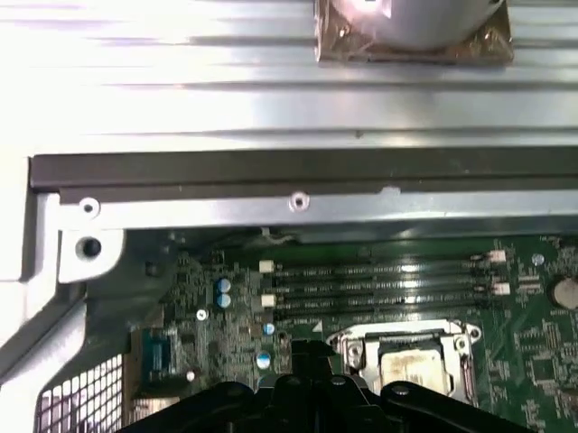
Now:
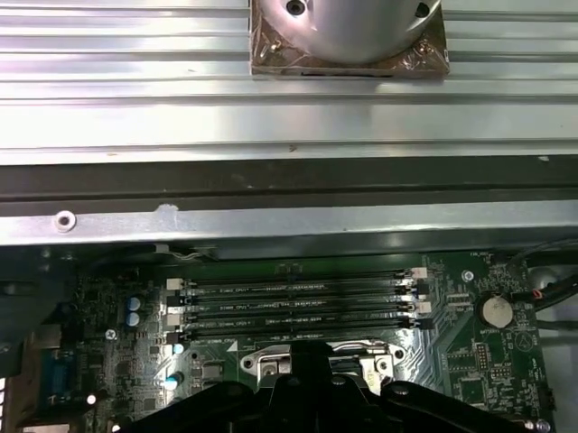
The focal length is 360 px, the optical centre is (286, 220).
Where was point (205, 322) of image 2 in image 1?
[292, 303]
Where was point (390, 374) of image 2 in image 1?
[468, 352]
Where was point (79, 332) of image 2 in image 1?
[172, 313]
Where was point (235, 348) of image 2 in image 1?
[320, 328]
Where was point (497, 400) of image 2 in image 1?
[566, 377]
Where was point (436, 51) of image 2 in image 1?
[500, 39]
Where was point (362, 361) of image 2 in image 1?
[442, 339]
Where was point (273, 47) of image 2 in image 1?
[341, 33]
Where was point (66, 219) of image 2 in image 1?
[296, 200]
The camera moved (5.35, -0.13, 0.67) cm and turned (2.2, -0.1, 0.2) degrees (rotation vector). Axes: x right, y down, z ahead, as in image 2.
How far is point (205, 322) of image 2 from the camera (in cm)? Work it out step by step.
In image 1: (292, 303)
Lens distortion: small
Without the rotation = (292, 303) rotated by (-2.2, 0.1, -0.2) degrees = (293, 318)
Shift in x = 293 - 205 = 88 px
Pixels from centre = 293 - 286 = 7 px
Depth = (focal length * move right - pixels from centre * move ahead) / shift = (360 * 5.35 - 7 * 0.67) / 88 = (1926 - 4.69) / 88 = 1921.31 / 88 = 21.8 cm
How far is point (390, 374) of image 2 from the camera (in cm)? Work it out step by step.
In image 1: (468, 352)
Lens distortion: small
Without the rotation = (468, 352) rotated by (-2.2, 0.1, -0.2) degrees = (472, 367)
Shift in x = 472 - 390 = 82 px
Pixels from centre = 472 - 286 = 186 px
Depth = (focal length * move right - pixels from centre * move ahead) / shift = (360 * 5.35 - 186 * 0.67) / 82 = (1926 - 124.62) / 82 = 1801.38 / 82 = 22.0 cm
